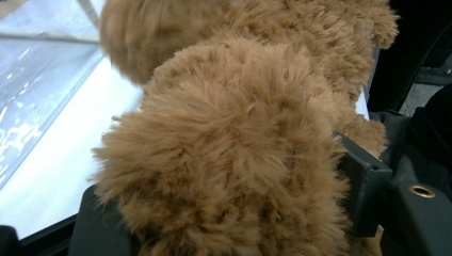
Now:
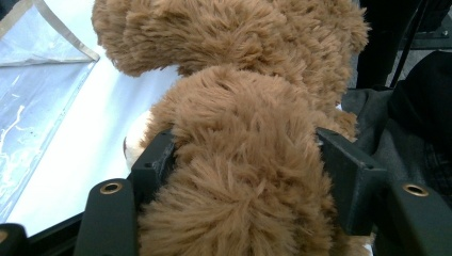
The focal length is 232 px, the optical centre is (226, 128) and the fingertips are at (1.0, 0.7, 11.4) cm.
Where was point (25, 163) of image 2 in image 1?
[21, 142]
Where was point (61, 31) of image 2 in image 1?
[84, 6]
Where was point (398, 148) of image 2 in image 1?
[418, 176]
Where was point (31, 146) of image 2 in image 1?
[31, 124]
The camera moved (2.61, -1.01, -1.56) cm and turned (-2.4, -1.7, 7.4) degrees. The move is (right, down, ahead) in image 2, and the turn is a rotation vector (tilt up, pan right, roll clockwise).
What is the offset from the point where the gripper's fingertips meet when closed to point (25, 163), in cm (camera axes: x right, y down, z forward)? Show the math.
Match in image 1: (21, 142)
Lens distortion: small, but the point shifts too little to triangulate reliably
Depth by eye ≈ 23.8 cm
Right of the camera ≈ -20.9 cm
Down from the camera ≈ 3.7 cm
Offset = (right, down, depth) - fingertips = (-20.9, 3.7, 23.8) - (1.0, 0.7, 11.4) = (-21.9, 3.0, 12.4) cm
Would closing now pinch that exact spot? no
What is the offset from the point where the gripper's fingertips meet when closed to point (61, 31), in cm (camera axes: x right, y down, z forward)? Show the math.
Match in image 1: (84, 6)
Lens distortion: small
With the camera's turn undone = (84, 6) rotated by (2.4, 1.7, -7.4) degrees = (75, 15)
Parallax in y = 15 - 31 = -16 px
Pixels from centre = 15 - 128 = -113 px
Depth = (focal length * move down - pixels from centre * move ahead) / parallax = (232 * (-1.01) - (-113) * (-1.56)) / (-16) = (-234.32 - 176.28) / (-16) = -410.6 / (-16) = 25.7 cm
Right of the camera ≈ -18.5 cm
Down from the camera ≈ -10.8 cm
Offset = (right, down, depth) - fingertips = (-18.5, -10.8, 25.7) - (1.0, 0.7, 11.4) = (-19.5, -11.5, 14.3) cm
Would closing now pinch that exact spot? no
